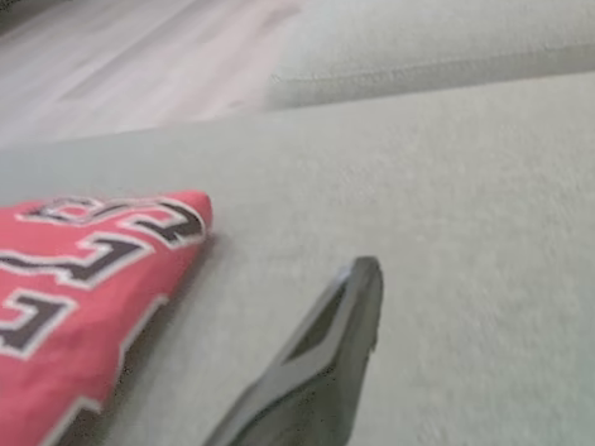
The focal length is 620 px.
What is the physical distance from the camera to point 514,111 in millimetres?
312

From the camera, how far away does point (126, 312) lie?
22.9 centimetres

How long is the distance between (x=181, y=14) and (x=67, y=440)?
7.448ft

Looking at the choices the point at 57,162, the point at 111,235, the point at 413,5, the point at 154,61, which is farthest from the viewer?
the point at 154,61

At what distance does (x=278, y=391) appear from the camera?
8.1 cm

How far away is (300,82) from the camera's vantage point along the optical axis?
0.590 m

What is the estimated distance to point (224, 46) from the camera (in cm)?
190.3

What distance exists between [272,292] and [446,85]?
349 millimetres

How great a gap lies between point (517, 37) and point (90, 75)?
1.687 m

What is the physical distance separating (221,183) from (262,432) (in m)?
0.261

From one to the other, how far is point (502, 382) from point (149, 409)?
11.0 cm

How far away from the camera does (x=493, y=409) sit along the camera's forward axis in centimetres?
16.8

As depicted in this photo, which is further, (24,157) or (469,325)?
(24,157)

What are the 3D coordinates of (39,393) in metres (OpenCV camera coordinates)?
(-0.068, 0.047, 0.200)

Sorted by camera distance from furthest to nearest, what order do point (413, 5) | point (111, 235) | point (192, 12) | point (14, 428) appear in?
point (192, 12)
point (413, 5)
point (111, 235)
point (14, 428)

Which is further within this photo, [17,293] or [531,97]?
[531,97]

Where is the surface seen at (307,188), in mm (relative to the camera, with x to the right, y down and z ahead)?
(5, -16, 299)

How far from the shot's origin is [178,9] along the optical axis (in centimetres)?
240.4

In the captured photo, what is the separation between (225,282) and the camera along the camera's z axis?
0.257 meters

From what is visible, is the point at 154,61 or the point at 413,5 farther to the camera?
the point at 154,61

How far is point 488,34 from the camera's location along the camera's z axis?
51.5cm

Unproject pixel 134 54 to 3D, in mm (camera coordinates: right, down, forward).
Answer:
(-453, -492, 2052)

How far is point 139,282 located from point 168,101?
145.3 cm
